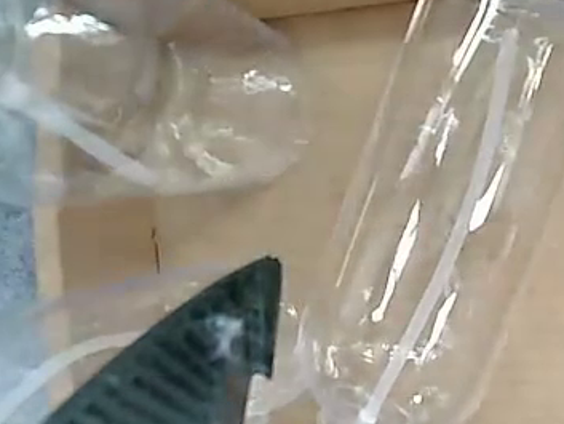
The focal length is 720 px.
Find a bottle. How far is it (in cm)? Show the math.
Position in the image: (430, 194)
Edges: (336, 229), (515, 296)
Apparent size = sqrt((515 - 336)^2 + (296 - 229)^2) = 191 px
Physical size ≈ 4.5 cm
Depth = focal length * physical size / apparent size = 720 * 4.5 / 191 = 17.0 cm
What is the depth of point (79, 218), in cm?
15.4
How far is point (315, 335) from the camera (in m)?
0.175
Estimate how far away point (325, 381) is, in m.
0.173
